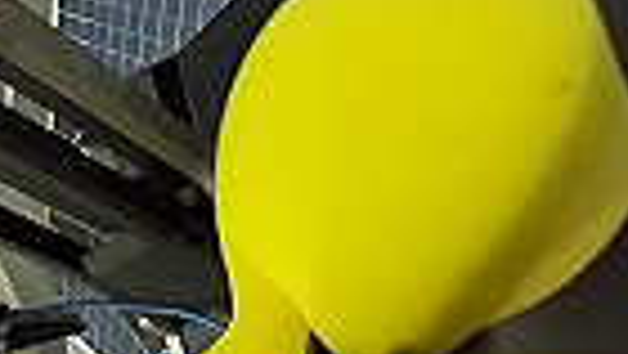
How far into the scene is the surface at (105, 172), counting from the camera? 7.6 inches.
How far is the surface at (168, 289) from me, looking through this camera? 10.5 inches.
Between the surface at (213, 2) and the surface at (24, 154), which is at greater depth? The surface at (213, 2).
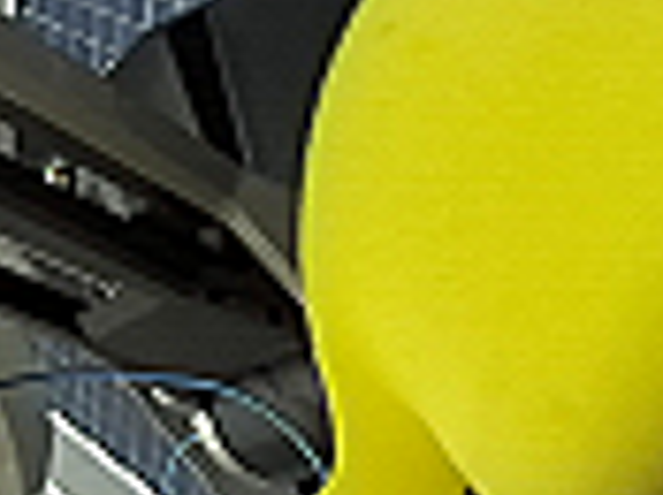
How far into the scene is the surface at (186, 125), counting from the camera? 21.9 inches.
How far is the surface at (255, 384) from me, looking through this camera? 15.5 inches.
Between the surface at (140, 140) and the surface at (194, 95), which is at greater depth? The surface at (194, 95).
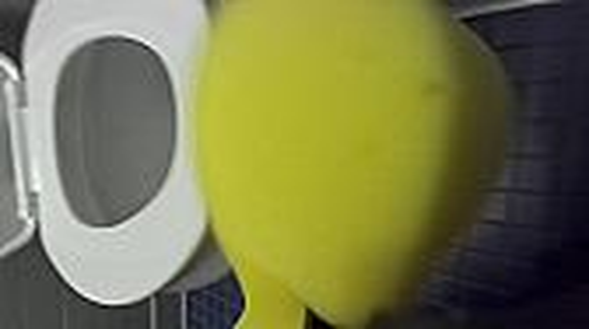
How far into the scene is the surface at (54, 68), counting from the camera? 15.8 inches.
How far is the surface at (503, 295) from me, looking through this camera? 18.3 inches.
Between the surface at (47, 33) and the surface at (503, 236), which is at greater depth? The surface at (503, 236).
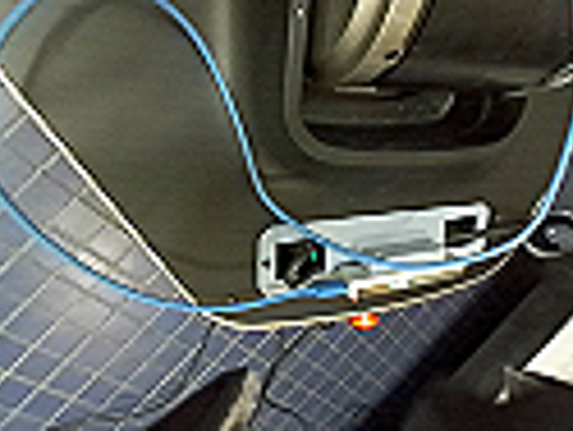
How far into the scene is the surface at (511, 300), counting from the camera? 41.9 inches.
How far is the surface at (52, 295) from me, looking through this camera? 23.1 inches.
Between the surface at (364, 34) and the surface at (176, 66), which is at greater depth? The surface at (176, 66).
